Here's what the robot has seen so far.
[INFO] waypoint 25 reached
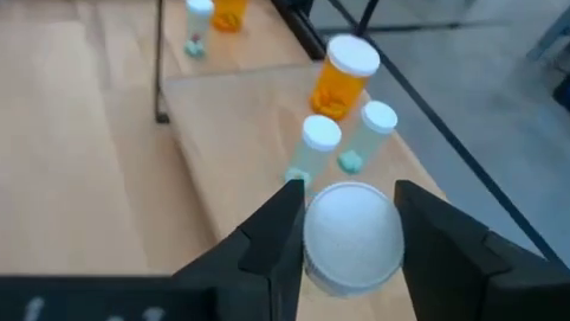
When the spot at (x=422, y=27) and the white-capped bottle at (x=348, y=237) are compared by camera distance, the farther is the spot at (x=422, y=27).
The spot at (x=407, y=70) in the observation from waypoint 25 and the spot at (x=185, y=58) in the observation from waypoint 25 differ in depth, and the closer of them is the spot at (x=185, y=58) in the observation from waypoint 25.
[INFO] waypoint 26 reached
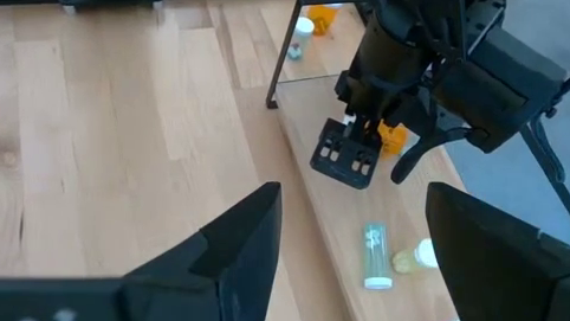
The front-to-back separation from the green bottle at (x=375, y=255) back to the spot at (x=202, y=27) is 12.9 centimeters.
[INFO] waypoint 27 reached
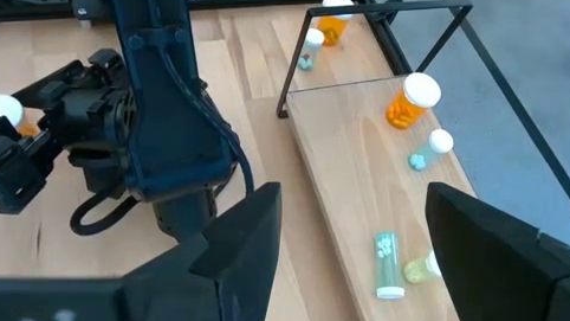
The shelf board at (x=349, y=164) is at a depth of 44.9 centimeters.
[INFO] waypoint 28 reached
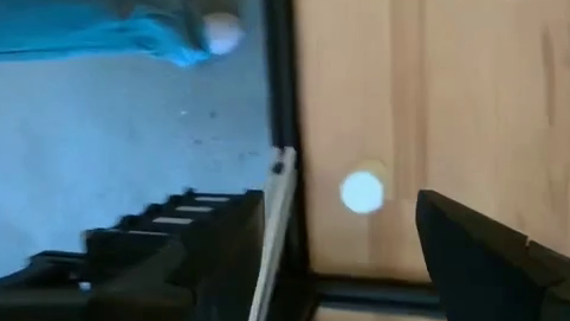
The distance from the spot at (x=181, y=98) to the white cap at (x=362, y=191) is 103.5 centimeters.
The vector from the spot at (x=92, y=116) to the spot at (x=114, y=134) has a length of 10.9 centimeters.
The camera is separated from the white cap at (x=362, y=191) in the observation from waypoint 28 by 23.8 centimeters.
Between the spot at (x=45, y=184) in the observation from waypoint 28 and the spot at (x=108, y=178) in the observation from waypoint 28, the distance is 32.1 centimeters.
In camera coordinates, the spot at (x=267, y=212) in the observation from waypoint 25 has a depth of 8.6 centimeters.
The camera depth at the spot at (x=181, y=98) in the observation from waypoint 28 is 118.5 centimeters.
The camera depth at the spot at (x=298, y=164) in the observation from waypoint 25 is 27.5 centimeters.
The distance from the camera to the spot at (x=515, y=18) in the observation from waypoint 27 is 211.8 centimeters.
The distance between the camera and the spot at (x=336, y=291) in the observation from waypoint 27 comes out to 43.0 centimeters.
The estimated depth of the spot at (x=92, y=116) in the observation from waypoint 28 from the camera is 141.3 centimeters.
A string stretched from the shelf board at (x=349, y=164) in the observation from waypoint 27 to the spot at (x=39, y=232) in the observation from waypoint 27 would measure 33.1 centimeters.
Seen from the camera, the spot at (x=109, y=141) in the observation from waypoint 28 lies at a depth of 141.1 centimeters.
